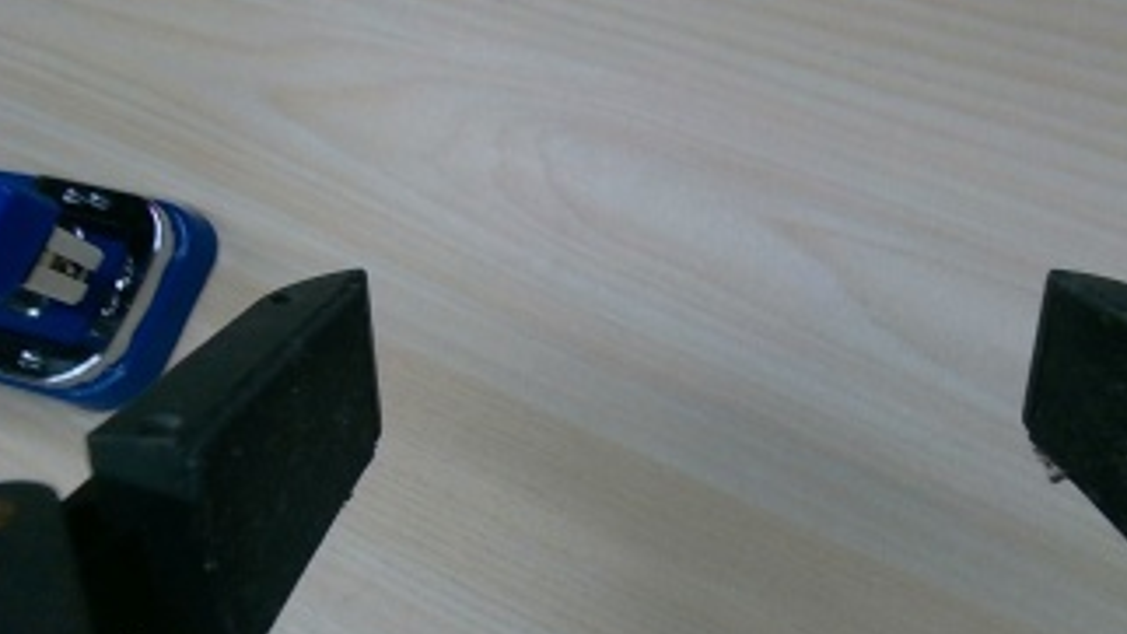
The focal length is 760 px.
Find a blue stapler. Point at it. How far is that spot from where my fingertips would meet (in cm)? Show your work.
Where the fingertips would meet: at (696, 299), depth ≈ 11.2 cm
Blue stapler: at (50, 267), depth ≈ 17.6 cm
Ahead = object depth - fingertip depth = 17.6 - 11.2 = 6.4 cm
Right of the fingertips ≈ -14.6 cm
Down from the fingertips ≈ -0.4 cm
Total distance = sqrt(ahead^2 + right^2 + down^2) = sqrt(6.4^2 + (-14.6)^2 + (-0.4)^2) = 15.9 cm
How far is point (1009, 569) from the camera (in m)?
0.168
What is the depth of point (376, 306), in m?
0.205
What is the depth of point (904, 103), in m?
0.214
